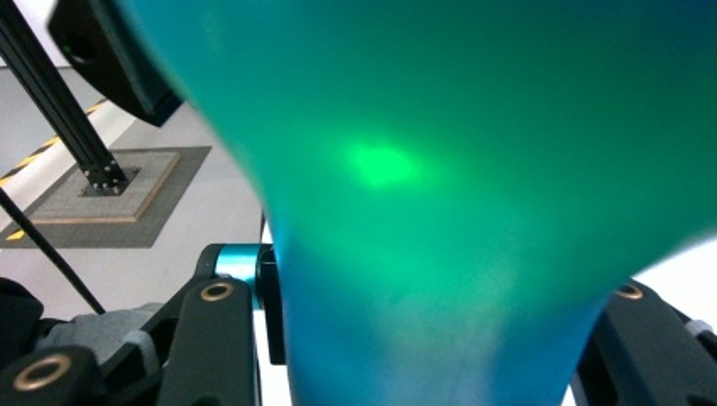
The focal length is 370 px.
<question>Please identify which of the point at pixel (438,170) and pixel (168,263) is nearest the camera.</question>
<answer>The point at pixel (438,170) is the nearer one.</answer>
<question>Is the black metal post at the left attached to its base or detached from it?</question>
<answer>Attached to it</answer>
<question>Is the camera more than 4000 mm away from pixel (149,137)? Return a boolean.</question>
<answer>false</answer>
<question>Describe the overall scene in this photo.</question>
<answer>A large, blurry blue-green object with a bright green spot fills much of the view very close to the camera. Black gripper parts with brass-coloured rings show at the lower left and lower right. Behind them on the left is a grey floor with a black post on a square base and some striped tape.</answer>
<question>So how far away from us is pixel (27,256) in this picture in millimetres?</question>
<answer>The camera is 1285 mm from pixel (27,256).</answer>
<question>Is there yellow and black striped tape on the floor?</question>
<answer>Yes, at the left</answer>
